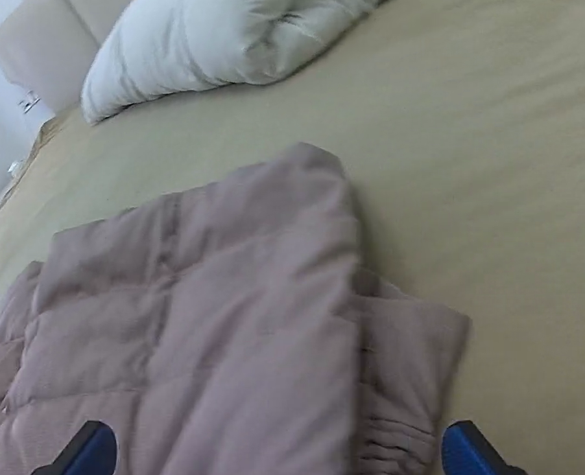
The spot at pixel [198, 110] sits 607 millimeters from the camera.
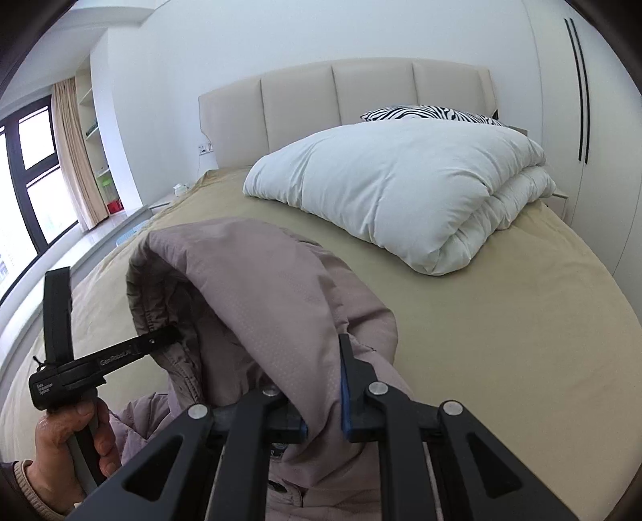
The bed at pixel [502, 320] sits 297 millimeters from the camera.
